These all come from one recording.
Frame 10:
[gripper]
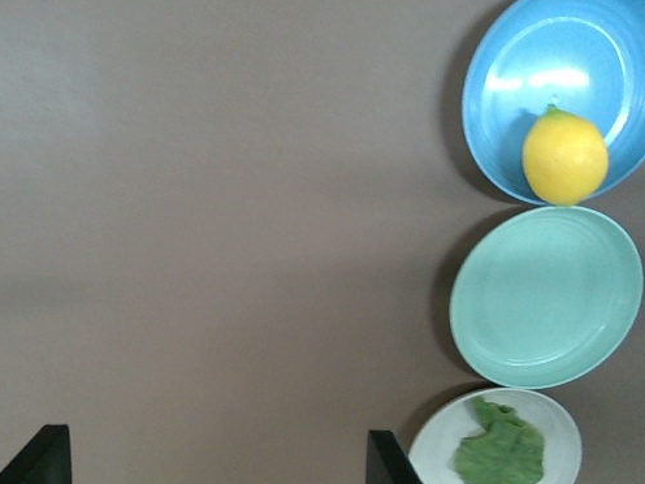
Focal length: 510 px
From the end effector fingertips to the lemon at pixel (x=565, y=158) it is 414 mm.
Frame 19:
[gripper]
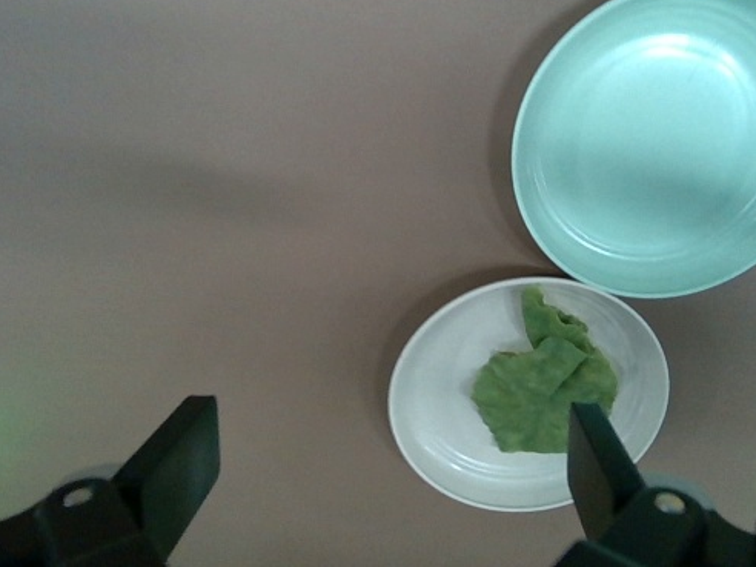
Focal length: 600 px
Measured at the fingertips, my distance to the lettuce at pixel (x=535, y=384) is 269 mm.
